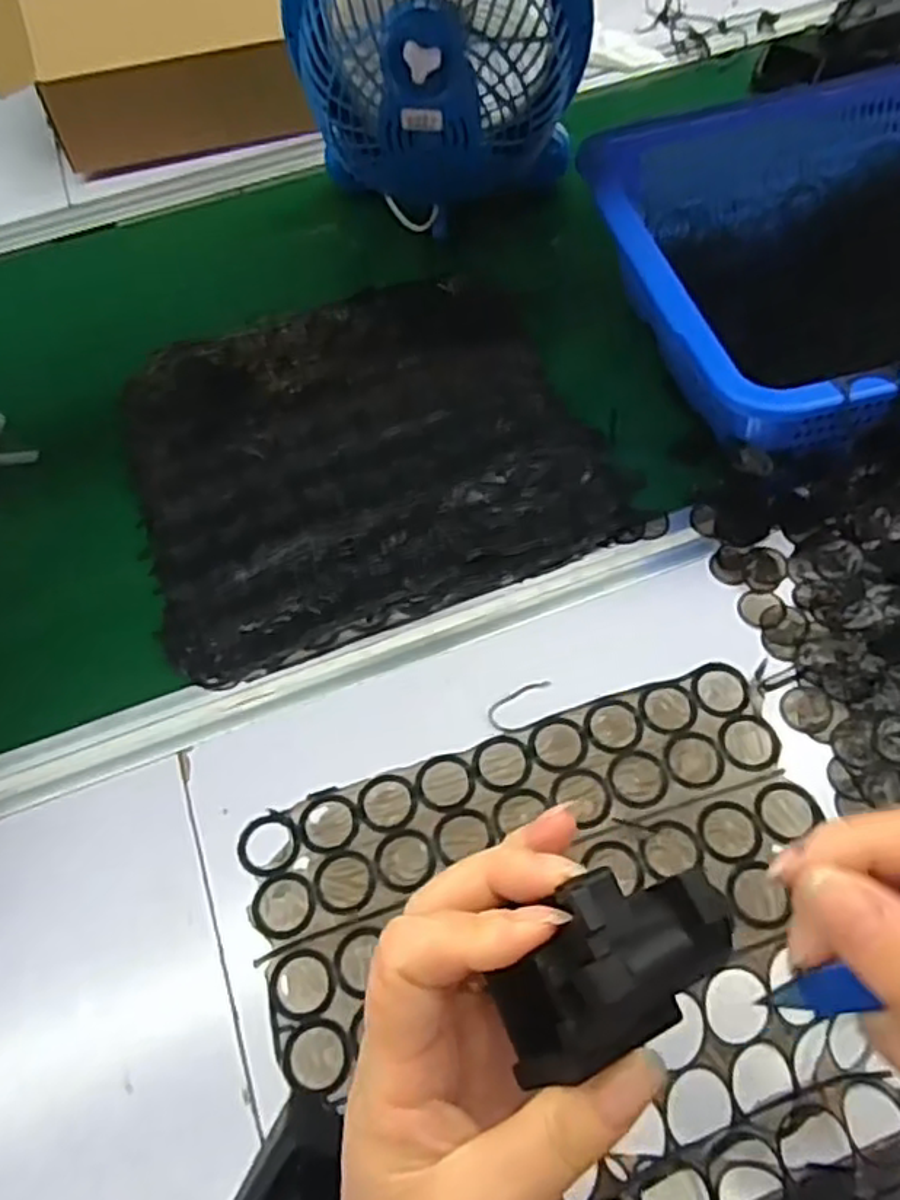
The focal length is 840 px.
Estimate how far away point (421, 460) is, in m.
0.582
